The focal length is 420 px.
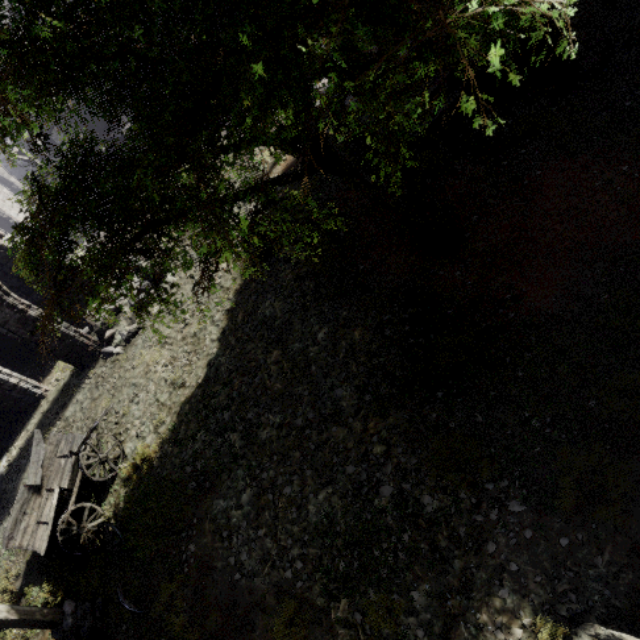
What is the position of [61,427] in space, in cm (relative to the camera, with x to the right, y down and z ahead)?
(-859, 359, 1311)

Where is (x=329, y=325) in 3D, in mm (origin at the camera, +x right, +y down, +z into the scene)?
(181, 199, 9832)

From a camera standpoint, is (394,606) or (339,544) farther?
(339,544)

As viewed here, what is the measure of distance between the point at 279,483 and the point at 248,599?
83.3 inches

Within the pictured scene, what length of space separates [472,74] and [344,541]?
669 centimetres

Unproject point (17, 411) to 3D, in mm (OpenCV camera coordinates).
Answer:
(-11205, 3427, 14614)

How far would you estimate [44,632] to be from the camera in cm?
909

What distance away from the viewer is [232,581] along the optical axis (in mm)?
7528

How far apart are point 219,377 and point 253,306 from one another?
7.13ft

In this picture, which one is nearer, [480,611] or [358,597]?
[480,611]

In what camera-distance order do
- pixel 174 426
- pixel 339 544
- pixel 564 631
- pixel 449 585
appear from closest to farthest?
pixel 564 631, pixel 449 585, pixel 339 544, pixel 174 426

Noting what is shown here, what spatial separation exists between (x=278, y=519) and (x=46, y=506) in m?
7.01

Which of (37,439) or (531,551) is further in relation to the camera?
(37,439)

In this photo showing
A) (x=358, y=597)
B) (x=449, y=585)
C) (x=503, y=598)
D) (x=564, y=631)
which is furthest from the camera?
(x=358, y=597)

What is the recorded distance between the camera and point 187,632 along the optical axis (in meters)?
7.21

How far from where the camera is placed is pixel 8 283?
49.3ft

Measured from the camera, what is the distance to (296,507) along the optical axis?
771cm

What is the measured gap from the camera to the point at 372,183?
8.06 metres

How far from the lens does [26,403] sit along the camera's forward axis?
14546mm

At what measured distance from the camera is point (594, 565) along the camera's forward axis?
17.2 ft

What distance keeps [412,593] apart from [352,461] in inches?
91.8

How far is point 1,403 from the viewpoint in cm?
1420

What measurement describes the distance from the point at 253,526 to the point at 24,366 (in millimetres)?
14176
